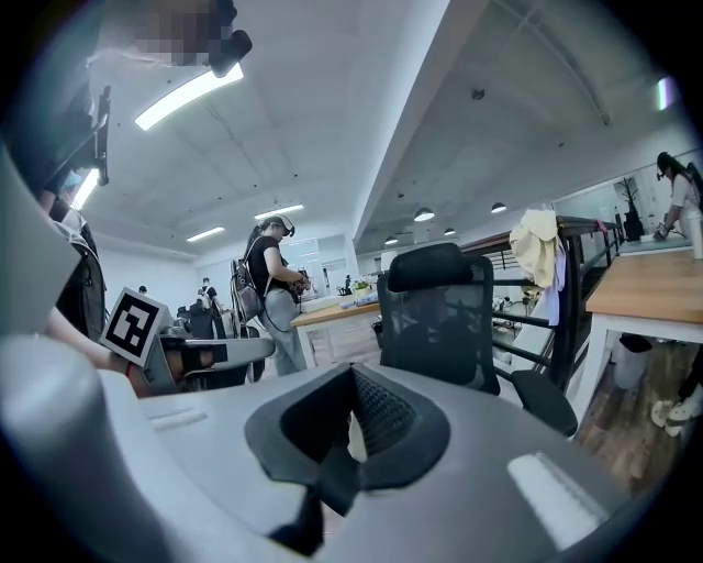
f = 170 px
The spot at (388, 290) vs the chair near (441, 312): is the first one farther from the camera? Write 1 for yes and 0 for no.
1
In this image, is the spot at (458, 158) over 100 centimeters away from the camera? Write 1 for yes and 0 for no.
1
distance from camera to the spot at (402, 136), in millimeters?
1205
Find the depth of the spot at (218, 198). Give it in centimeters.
333.8
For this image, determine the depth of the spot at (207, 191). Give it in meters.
2.934
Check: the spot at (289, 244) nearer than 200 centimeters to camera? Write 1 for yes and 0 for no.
0
